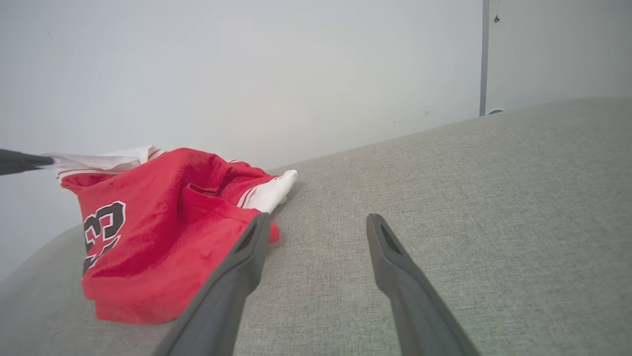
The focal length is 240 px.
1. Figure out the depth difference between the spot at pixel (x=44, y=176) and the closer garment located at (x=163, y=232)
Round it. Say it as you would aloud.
Forty-two centimetres
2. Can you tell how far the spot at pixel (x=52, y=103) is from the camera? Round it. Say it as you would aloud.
Fifty-four centimetres
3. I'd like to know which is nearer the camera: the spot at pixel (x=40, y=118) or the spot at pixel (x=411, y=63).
The spot at pixel (x=411, y=63)
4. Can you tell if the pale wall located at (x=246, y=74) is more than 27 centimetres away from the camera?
Yes
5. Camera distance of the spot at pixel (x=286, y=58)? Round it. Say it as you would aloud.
Forty-seven centimetres
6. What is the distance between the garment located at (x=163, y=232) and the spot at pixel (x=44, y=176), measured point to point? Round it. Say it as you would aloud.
Seventy-four centimetres
